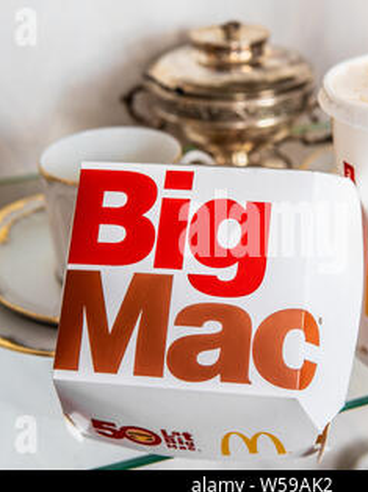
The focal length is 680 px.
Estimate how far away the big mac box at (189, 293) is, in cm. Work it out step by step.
Endpoints: (60, 310), (360, 310)
Actual size ≈ 16.4 cm
Size in pixels = 360 - 60 = 300 px
Depth = focal length × actual size / size in pixels = 680 × 16.4 / 300 = 37.2 cm
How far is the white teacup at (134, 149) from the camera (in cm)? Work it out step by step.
Endpoints: (56, 275), (207, 154)
Actual size ≈ 14.4 cm
Size in pixels = √((207 - 56)² + (275 - 154)²) = 193 px
Depth = focal length × actual size / size in pixels = 680 × 14.4 / 193 = 50.7 cm
